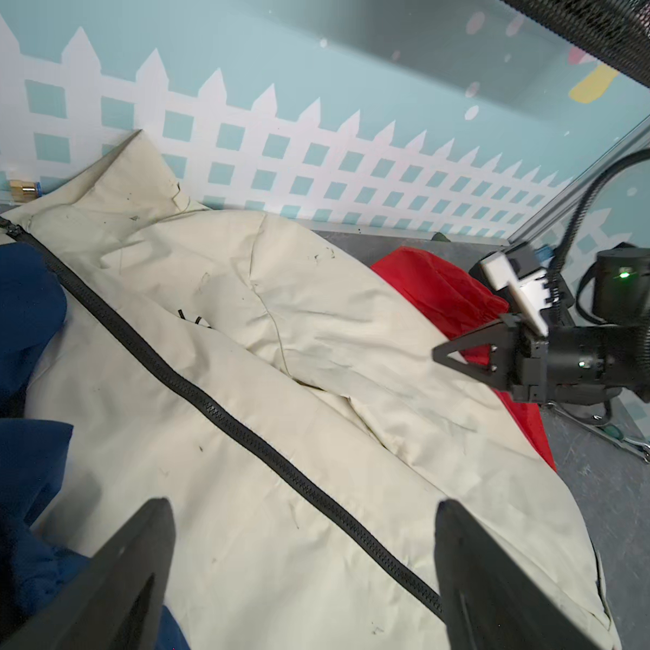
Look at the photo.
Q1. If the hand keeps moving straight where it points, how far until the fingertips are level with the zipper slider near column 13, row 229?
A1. 0.276 m.

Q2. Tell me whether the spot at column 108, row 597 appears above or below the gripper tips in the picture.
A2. Below.

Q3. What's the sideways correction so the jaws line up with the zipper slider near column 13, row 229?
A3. Left: 0.269 m.

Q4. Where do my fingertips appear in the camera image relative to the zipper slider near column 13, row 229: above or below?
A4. Below.

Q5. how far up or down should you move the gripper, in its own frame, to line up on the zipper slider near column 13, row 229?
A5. Up: 0.002 m.

